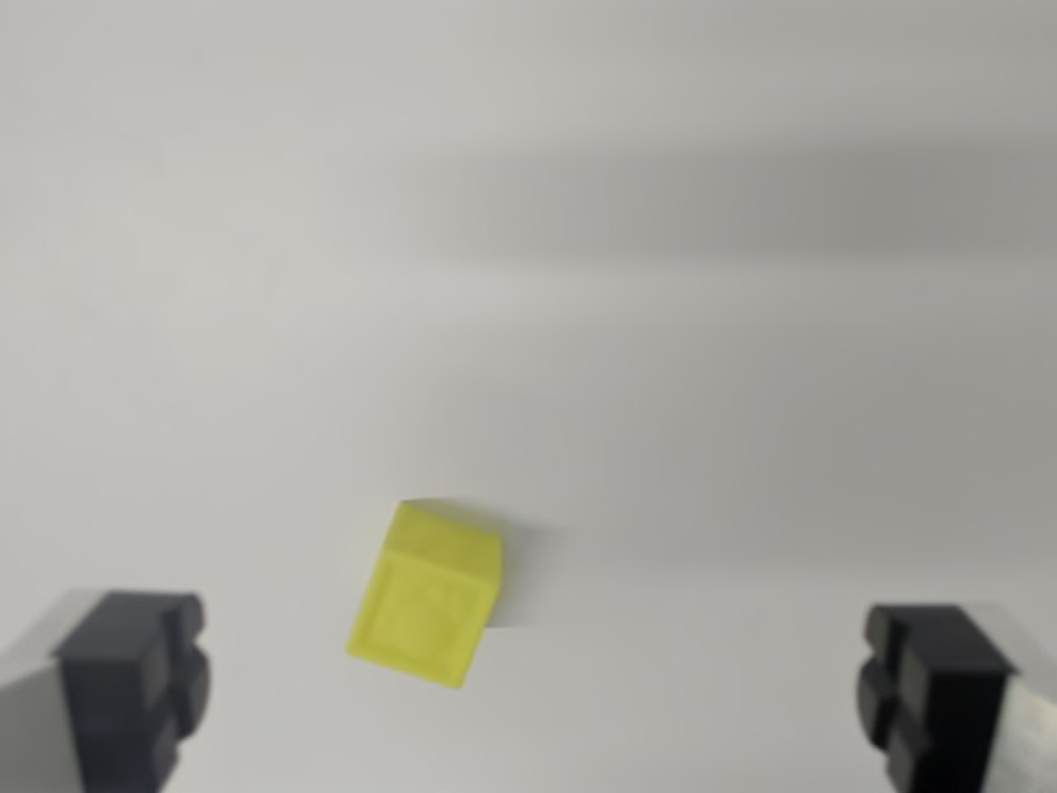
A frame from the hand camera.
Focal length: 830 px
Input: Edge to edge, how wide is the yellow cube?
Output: Probably around 5.3 centimeters.
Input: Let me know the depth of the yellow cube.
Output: It's roughly 36.6 centimeters from the lens.
